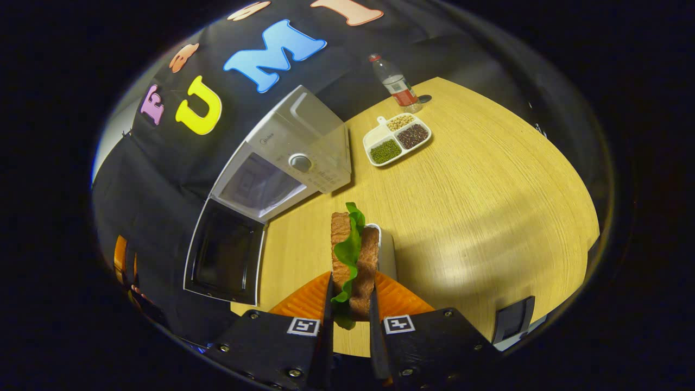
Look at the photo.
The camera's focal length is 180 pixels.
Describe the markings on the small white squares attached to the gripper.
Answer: Black, blocky fiducial-style patterns
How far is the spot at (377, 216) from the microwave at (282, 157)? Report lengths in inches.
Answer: ~8.7 in
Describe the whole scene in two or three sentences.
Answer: A gripper with orange fingers reaches over a light wooden table, holding a sandwich-like item with brown slices and green lettuce. A white microwave with its door open stands on the left, with a divided white tray and a bottle farther back. Colourful letters decorate the dark backdrop behind the table.
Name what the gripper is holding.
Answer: A sandwich with green lettuce
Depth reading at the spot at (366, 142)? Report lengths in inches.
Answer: ~16.8 in
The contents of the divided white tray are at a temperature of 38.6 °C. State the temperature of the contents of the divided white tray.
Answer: 38.6 °C
